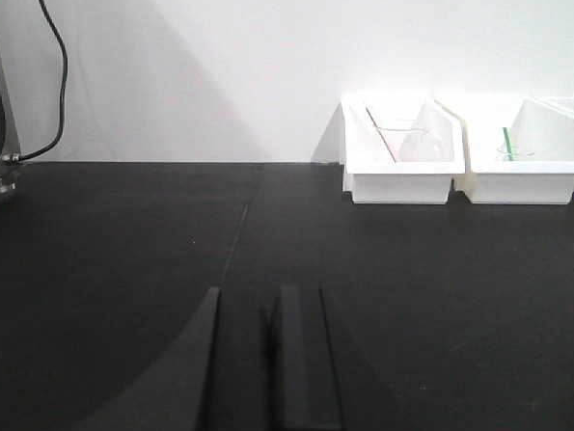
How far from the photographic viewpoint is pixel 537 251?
551 mm

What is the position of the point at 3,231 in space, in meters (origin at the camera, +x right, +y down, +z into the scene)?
(-0.375, 0.022, 0.621)

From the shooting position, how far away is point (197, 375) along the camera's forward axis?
0.263ft

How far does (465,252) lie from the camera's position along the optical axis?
55.1 cm

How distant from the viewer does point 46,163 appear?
0.900 meters

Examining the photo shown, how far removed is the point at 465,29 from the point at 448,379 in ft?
2.047

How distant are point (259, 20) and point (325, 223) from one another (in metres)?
0.390

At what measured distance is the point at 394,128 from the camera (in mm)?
844

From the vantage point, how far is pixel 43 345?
1.327 feet

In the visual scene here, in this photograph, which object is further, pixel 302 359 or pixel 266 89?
pixel 266 89

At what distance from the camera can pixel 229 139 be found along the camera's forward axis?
875mm

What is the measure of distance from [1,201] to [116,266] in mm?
329

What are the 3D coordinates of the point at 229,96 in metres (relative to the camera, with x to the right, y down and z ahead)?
(-0.104, -0.214, 0.845)

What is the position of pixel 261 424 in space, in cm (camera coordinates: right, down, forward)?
(-0.4, 3.2, 7.5)

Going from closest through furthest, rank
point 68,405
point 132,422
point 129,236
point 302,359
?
point 132,422 → point 302,359 → point 68,405 → point 129,236

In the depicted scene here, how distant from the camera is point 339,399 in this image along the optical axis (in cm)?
7.7

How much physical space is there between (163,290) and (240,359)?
1.359 feet

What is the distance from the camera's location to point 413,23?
2.578ft

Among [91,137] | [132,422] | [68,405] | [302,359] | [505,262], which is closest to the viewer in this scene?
[132,422]

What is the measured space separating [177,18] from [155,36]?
0.050 metres

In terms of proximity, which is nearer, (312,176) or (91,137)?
(312,176)

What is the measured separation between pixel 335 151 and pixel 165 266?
1.464 feet

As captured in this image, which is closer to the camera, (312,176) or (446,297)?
(446,297)
